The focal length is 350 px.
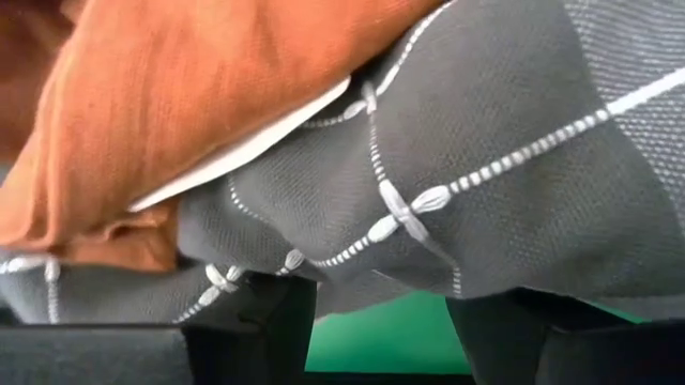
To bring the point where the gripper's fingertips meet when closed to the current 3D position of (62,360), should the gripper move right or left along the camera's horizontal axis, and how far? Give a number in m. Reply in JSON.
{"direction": "left", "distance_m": 0.040}

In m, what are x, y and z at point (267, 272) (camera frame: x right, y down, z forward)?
(-0.016, 0.016, 0.072)

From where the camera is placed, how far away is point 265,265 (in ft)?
0.24

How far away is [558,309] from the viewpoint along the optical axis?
0.06m

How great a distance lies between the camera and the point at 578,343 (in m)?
0.05

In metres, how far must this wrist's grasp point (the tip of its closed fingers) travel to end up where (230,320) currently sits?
0.06

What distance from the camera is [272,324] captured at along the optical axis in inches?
2.39

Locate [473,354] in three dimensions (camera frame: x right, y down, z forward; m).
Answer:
(0.031, 0.038, 0.083)

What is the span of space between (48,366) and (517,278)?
65mm

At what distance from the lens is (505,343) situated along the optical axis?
0.07 m

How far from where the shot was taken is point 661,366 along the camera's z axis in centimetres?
3.8

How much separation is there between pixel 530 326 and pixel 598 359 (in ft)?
0.05

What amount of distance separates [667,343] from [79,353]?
0.207 feet

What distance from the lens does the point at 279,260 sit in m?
0.07

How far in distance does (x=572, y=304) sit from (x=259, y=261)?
0.200ft

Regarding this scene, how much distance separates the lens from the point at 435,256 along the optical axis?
0.203 ft

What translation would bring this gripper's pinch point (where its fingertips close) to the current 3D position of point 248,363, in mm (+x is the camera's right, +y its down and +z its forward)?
(-25, 6, -58)

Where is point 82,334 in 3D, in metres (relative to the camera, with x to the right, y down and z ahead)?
(-0.027, 0.014, 0.035)

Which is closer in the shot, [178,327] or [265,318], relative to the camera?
[178,327]

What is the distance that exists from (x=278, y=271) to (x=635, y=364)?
0.189 ft

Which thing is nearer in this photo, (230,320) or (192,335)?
(192,335)

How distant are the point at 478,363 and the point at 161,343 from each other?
7.2 cm

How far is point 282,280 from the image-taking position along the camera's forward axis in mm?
74
